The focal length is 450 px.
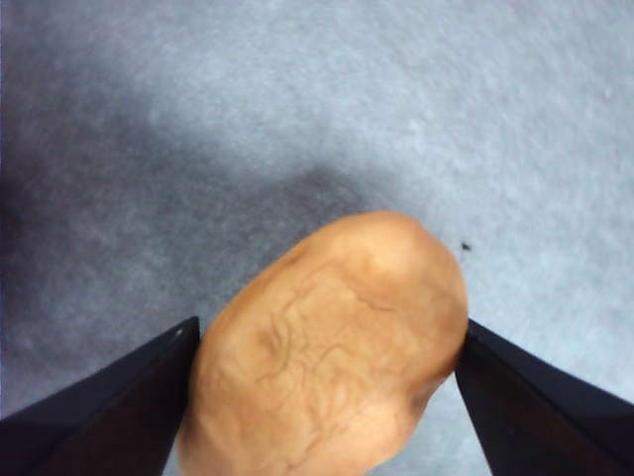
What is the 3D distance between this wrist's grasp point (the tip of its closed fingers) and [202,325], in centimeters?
5.3

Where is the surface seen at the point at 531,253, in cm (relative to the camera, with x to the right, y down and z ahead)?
(7.6, 0.5, 16.5)

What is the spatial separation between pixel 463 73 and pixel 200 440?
0.453 feet

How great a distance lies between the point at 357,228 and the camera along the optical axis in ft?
0.34

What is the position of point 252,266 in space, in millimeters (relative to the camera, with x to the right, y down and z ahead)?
(-26, 10, 160)

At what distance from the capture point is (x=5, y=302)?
0.16m

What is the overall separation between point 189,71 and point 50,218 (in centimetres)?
6.9

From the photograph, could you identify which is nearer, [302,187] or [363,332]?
[363,332]

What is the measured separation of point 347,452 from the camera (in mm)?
93

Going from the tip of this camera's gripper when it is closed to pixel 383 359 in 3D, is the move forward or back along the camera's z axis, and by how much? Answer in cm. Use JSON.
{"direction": "back", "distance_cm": 3.7}

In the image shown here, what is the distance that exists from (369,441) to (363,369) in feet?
0.05

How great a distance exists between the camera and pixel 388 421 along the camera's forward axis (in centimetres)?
9.6

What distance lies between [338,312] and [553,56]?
125 millimetres

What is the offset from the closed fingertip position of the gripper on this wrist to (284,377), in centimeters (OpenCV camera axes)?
(-0.8, 0.2, -3.8)

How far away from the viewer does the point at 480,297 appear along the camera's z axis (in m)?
0.17

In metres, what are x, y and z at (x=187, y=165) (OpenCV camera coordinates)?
(-0.047, -0.025, 0.155)

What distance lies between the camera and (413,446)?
0.17 metres

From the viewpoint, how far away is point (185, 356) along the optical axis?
116 mm

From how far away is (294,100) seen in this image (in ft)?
0.51

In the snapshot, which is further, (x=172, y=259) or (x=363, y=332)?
(x=172, y=259)

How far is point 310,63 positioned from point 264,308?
9.2cm

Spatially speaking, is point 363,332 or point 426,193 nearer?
point 363,332

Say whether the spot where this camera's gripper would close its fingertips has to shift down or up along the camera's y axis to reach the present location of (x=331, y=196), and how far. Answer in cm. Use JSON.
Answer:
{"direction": "up", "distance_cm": 4.2}

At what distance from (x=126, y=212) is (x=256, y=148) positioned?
0.05m

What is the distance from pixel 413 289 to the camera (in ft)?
0.33
